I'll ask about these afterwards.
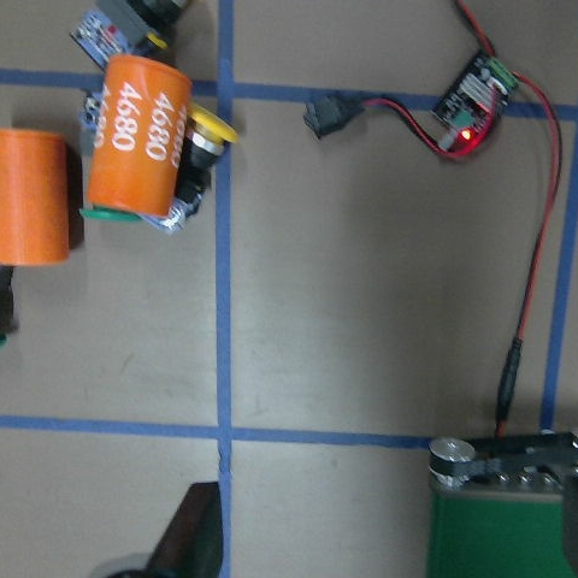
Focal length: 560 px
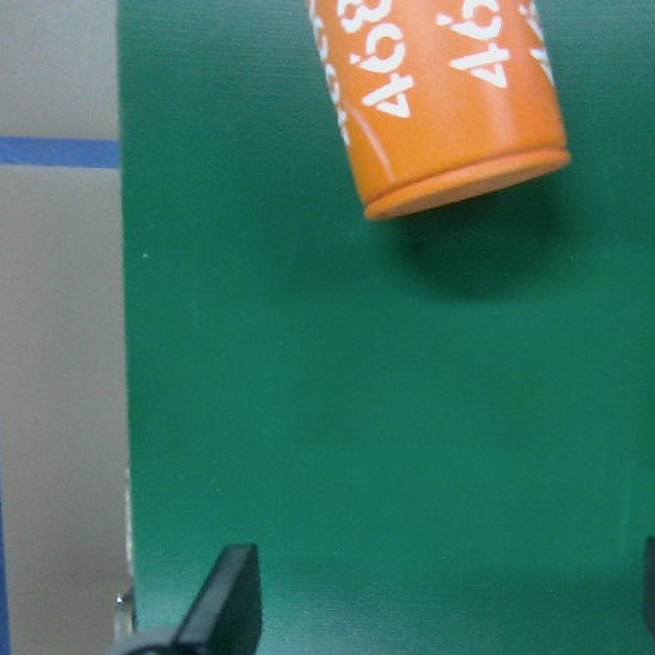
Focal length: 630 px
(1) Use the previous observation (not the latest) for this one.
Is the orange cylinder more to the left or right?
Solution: Left.
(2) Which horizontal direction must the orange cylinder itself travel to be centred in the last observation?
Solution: Left.
